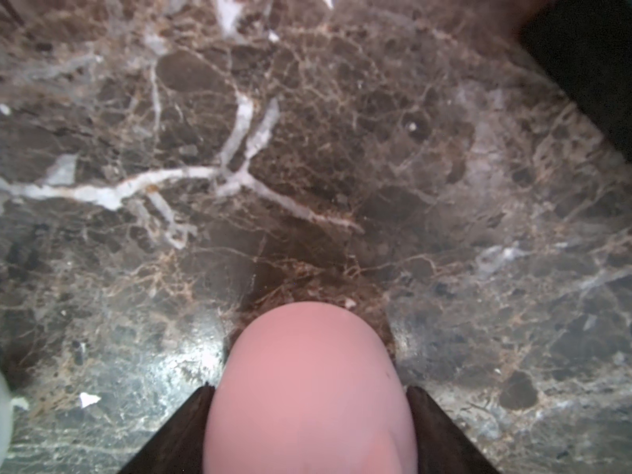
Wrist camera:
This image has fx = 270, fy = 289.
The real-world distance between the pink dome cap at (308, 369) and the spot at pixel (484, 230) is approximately 3.1 inches.
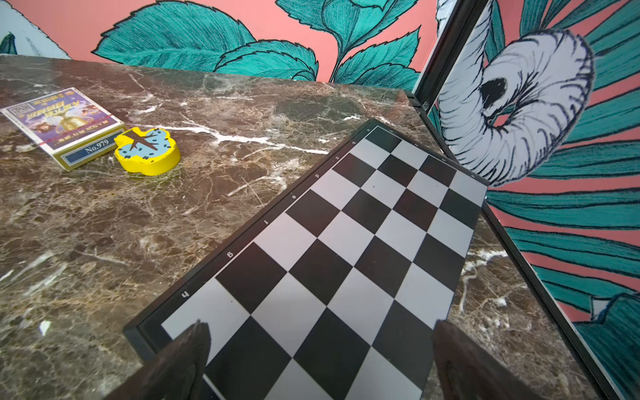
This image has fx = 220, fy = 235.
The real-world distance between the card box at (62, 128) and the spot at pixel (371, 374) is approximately 12.3 inches.
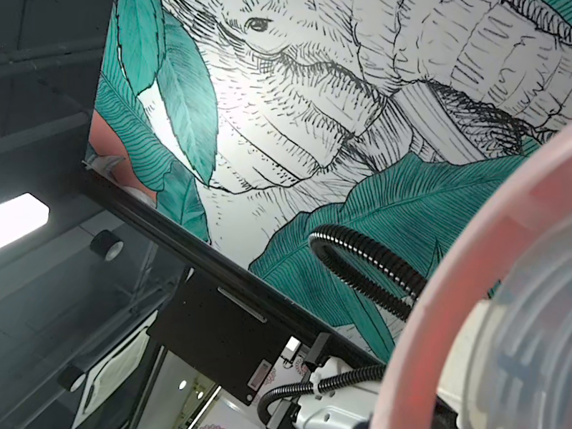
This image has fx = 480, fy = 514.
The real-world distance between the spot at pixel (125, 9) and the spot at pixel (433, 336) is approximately 29.9 inches.
